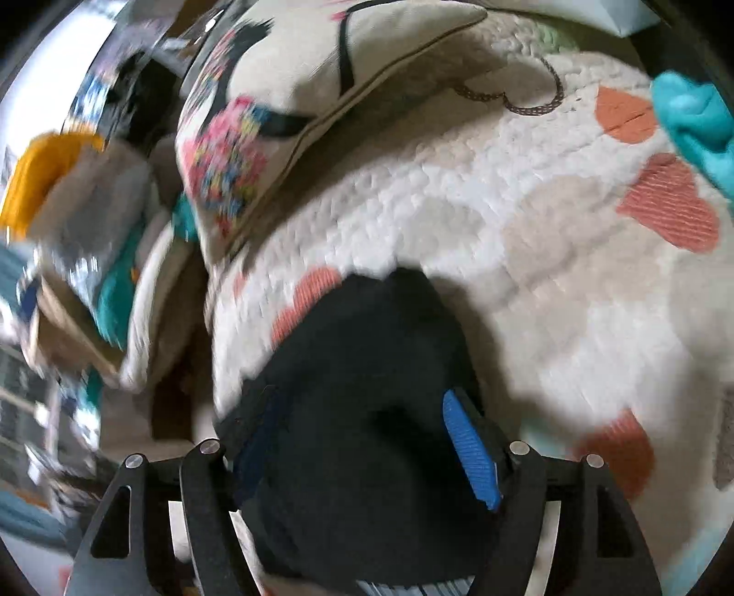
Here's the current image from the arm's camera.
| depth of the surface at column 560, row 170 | 13.6 centimeters |
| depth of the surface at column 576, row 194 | 12.7 centimeters |
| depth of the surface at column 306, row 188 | 25.2 centimeters |
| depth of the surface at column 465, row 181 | 17.9 centimeters |
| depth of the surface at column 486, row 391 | 13.8 centimeters |
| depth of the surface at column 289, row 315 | 24.1 centimeters |
